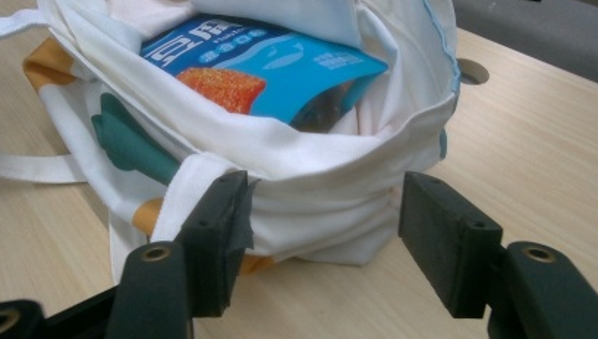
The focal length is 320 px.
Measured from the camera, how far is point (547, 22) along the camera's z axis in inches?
72.75

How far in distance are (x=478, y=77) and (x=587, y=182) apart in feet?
0.475

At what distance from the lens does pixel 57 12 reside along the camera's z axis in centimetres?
20.5

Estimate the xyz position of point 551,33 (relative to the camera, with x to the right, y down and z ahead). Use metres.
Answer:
(1.448, -0.781, 1.833)

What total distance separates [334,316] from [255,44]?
19.3 cm

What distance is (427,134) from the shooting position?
158 mm

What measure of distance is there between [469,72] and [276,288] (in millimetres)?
307

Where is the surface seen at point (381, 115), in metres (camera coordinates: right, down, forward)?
(0.054, -0.035, 0.208)

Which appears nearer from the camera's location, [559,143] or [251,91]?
[251,91]

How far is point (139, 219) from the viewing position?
0.186 meters

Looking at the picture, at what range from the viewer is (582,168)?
0.274m

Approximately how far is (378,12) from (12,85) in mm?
366

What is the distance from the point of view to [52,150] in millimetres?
274

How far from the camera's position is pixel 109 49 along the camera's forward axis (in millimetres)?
189

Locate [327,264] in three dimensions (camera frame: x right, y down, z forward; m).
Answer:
(0.020, 0.065, 0.219)

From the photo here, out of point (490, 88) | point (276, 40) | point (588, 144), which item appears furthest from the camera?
point (490, 88)

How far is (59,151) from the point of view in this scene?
0.896 feet

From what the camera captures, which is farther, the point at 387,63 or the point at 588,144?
the point at 588,144

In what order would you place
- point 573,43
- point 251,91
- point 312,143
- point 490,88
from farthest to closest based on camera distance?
point 573,43 > point 490,88 > point 251,91 > point 312,143

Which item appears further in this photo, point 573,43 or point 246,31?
point 573,43

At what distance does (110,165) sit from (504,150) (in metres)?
0.320

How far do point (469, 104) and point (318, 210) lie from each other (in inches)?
9.40

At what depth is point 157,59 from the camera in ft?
0.791
